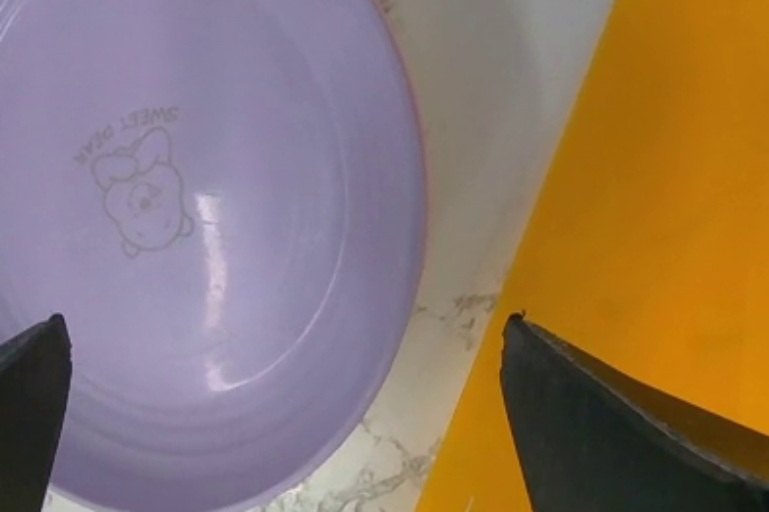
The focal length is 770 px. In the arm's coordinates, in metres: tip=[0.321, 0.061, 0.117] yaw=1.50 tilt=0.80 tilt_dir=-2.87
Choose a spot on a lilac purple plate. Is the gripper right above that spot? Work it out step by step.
Lilac purple plate: at (151, 126)
Going straight down, the gripper lands at: (374, 275)
Offset right in the image ≈ -0.077 m
Offset up in the image ≈ 0.044 m
Image right, in the arm's axes = (cos(yaw), sin(yaw)) = (cos(1.50), sin(1.50)) = (0.071, 0.997)
Image up, in the arm's axes = (-sin(yaw), cos(yaw)) = (-0.997, 0.071)
Move = offset right × image right + offset up × image up = -0.077 × (0.071, 0.997) + 0.044 × (-0.997, 0.071) = (-0.049, -0.074) m
Target = tip + move = (0.321, 0.061) + (-0.049, -0.074) = (0.272, -0.013) m
Length of the move = √((-0.049)² + (-0.074)²) = 0.089 m
Lined up (within 0.02 m)? 0.089 ≥ 0.02, so no
